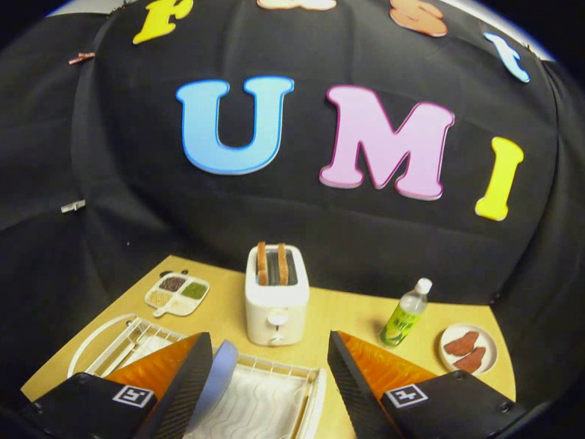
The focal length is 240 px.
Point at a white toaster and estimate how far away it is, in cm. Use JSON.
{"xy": [277, 296], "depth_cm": 42.3}
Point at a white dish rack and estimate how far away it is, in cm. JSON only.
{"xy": [258, 413], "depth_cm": 31.5}
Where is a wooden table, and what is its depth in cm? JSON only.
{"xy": [344, 318], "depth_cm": 56.5}
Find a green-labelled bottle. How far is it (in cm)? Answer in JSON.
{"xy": [406, 313], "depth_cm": 41.3}
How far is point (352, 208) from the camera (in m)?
0.623
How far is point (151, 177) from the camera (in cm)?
68.2
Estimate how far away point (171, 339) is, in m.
0.454
